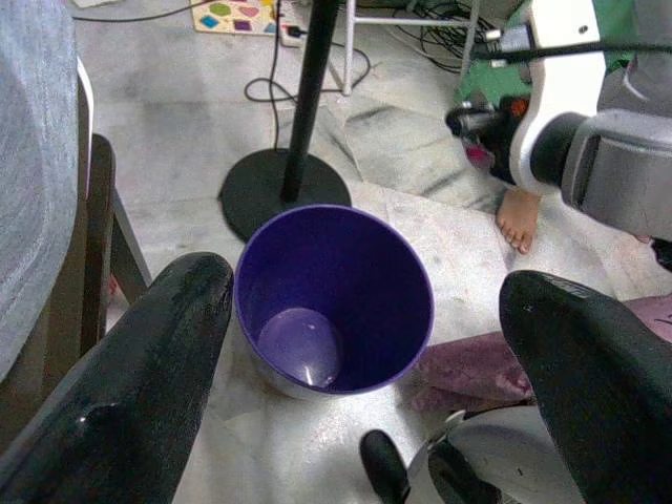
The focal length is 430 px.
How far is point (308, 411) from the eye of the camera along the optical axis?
2.564 feet

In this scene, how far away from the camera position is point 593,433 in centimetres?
6.9

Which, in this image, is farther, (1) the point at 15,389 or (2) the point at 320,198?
(2) the point at 320,198

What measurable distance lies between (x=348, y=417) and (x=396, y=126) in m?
0.779

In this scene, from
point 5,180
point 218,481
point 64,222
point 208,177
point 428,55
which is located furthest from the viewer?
point 428,55

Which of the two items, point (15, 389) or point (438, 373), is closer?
point (15, 389)

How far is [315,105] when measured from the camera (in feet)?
2.468

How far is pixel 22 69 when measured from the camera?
0.170 meters

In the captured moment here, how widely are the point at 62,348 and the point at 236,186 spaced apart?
727 mm

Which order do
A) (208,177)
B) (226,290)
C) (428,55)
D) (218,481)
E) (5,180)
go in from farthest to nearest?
(428,55)
(208,177)
(218,481)
(5,180)
(226,290)

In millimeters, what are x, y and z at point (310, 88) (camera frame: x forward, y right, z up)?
(716, -51, 273)

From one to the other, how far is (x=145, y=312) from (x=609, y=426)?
0.251 feet

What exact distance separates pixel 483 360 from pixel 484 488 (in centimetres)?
27.5

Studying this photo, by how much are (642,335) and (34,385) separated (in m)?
0.246

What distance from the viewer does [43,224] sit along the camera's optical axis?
6.50 inches

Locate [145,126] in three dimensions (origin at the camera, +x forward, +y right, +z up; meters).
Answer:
(0.960, -0.444, 0.281)

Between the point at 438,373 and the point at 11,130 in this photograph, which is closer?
the point at 11,130

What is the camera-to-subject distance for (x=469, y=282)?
1.008m

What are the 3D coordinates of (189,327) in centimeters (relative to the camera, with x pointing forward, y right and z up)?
(7.3, -2.6, -1.3)

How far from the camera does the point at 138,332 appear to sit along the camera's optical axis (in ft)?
0.216

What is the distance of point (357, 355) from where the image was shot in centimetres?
77.4

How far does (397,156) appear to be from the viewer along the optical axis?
1.130 metres

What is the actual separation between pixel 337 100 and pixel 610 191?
1.017 metres
